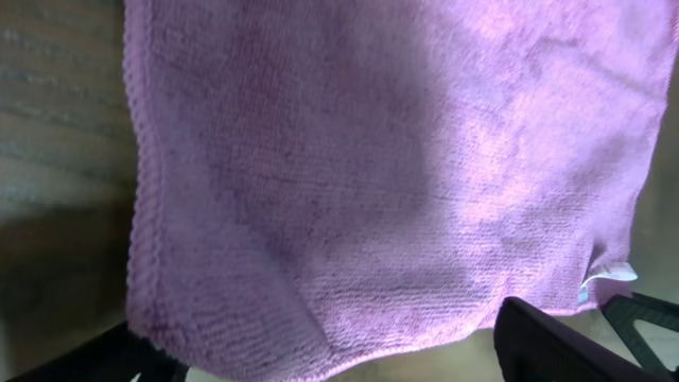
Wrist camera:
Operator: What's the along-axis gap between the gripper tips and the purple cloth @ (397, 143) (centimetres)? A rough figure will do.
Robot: Around 5 centimeters to go.
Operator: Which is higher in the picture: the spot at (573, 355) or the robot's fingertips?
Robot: The robot's fingertips are higher in the picture.
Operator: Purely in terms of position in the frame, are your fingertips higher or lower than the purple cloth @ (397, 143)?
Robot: The fingertips are lower in the frame.
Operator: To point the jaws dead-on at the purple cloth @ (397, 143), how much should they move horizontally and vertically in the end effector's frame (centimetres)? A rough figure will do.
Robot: About 2 centimeters to the right and 3 centimeters up.
